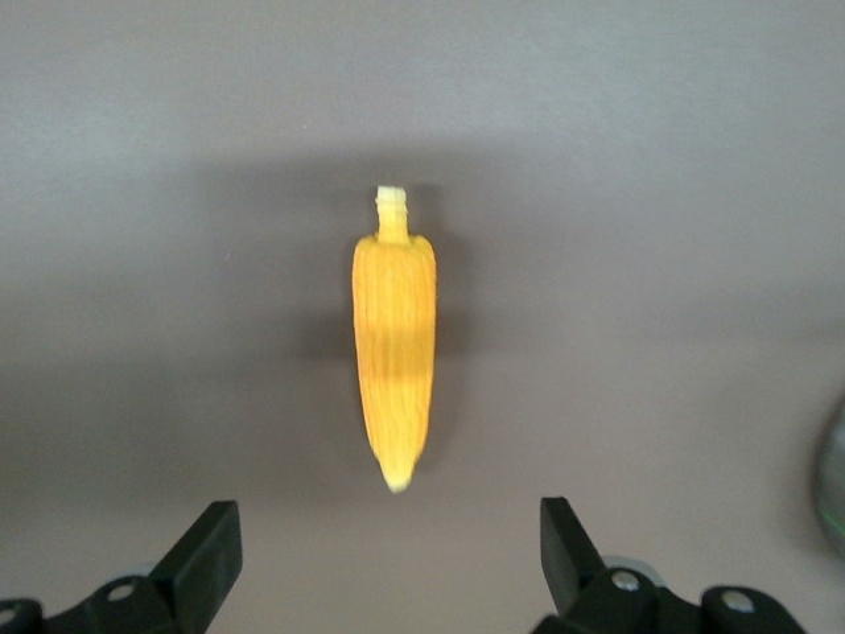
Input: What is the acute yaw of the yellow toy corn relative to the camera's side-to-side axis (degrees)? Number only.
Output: 90
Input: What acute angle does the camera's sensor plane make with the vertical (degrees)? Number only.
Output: 70
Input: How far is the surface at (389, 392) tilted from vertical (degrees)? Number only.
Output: 85
